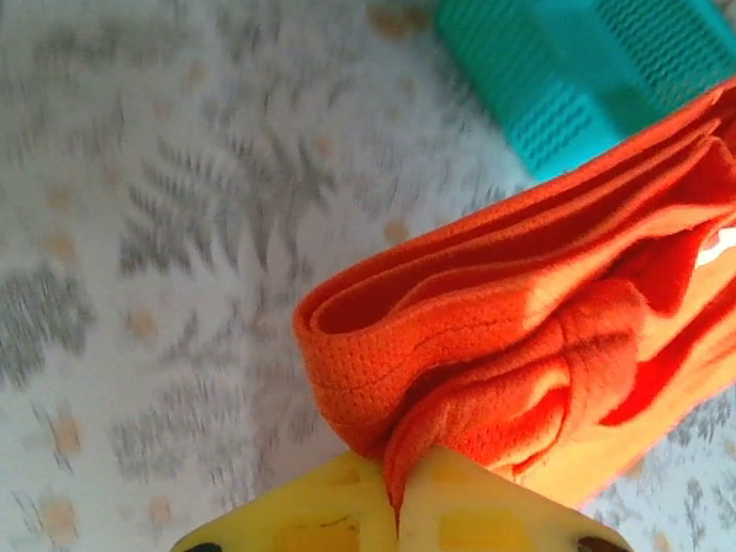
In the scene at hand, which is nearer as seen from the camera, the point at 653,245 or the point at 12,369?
the point at 653,245

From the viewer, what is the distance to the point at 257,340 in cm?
32.5

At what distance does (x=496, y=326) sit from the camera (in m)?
0.090

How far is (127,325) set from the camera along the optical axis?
0.296m

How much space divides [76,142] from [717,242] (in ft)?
1.049

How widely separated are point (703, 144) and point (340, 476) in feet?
0.339

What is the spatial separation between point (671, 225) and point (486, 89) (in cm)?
41.6

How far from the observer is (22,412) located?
260 mm

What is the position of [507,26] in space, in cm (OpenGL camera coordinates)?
(11.0, 19.6, -43.8)

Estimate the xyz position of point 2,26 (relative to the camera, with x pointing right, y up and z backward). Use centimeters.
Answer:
(-21.0, 14.3, -32.9)

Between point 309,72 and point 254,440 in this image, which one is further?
point 309,72

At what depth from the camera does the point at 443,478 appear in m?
0.079

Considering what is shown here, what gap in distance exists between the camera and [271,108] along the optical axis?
1.305 feet

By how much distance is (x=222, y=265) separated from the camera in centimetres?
33.3

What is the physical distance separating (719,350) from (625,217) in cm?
7.1

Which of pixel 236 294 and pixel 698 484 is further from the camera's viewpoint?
pixel 698 484

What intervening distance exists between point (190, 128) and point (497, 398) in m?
0.322

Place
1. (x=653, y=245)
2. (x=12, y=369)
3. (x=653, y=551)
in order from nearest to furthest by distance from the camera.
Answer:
(x=653, y=245) → (x=12, y=369) → (x=653, y=551)

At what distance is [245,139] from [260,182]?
33 mm

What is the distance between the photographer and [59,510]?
0.825 feet

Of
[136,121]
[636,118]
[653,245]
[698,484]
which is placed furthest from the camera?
[636,118]

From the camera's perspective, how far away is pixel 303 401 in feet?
1.058

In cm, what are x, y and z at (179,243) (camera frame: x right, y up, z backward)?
(-10.7, 1.8, -32.7)
